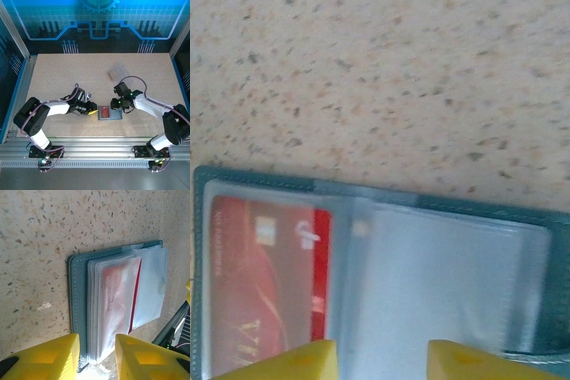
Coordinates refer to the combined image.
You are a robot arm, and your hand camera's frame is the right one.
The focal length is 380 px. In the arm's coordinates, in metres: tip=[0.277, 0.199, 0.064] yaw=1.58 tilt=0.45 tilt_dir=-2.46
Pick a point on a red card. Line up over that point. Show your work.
Red card: at (265, 282)
Where the gripper would land: (416, 300)
Gap right in the picture ≈ -0.058 m
Gap up in the picture ≈ 0.004 m
Picture right, in the arm's axes = (cos(yaw), sin(yaw)) = (cos(1.58), sin(1.58)) = (-0.009, 1.000)
Picture up, in the arm's axes = (-sin(yaw), cos(yaw)) = (-1.000, -0.009)
Move = gap right × picture right + gap up × picture up = -0.058 × (-0.009, 1.000) + 0.004 × (-1.000, -0.009) = (-0.003, -0.058) m
Goal = tip + move = (0.277, 0.199) + (-0.003, -0.058) = (0.274, 0.141) m
Distance to move = √((-0.003)² + (-0.058)²) = 0.058 m
Lined up to begin with (within 0.02 m)? 0.058 ≥ 0.02, so no
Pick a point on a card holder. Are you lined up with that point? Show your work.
Card holder: at (557, 273)
Where the gripper would land: (416, 300)
Gap right in the picture ≈ 0.047 m
Gap up in the picture ≈ 0.012 m
Picture right, in the arm's axes = (cos(yaw), sin(yaw)) = (cos(1.58), sin(1.58)) = (-0.009, 1.000)
Picture up, in the arm's axes = (-sin(yaw), cos(yaw)) = (-1.000, -0.009)
Move = gap right × picture right + gap up × picture up = 0.047 × (-0.009, 1.000) + 0.012 × (-1.000, -0.009) = (-0.012, 0.047) m
Goal = tip + move = (0.277, 0.199) + (-0.012, 0.047) = (0.265, 0.246) m
Distance to move = √((-0.012)² + 0.047²) = 0.049 m
Lined up (within 0.02 m)? 0.049 ≥ 0.02, so no
